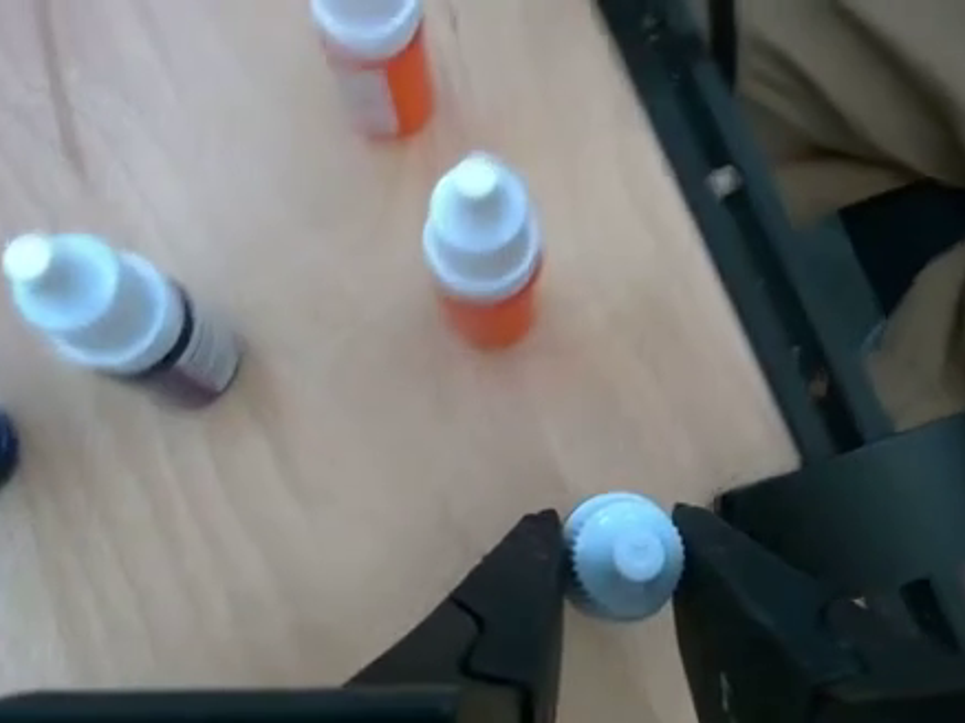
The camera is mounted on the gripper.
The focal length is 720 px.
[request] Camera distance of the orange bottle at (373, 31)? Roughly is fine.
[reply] Depth: 12 centimetres.
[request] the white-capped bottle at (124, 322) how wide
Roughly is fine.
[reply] I'd say 2 centimetres.
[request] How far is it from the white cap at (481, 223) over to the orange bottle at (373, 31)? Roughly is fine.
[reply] The distance is about 5 centimetres.
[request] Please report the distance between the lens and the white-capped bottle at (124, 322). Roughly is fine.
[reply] Roughly 10 centimetres.
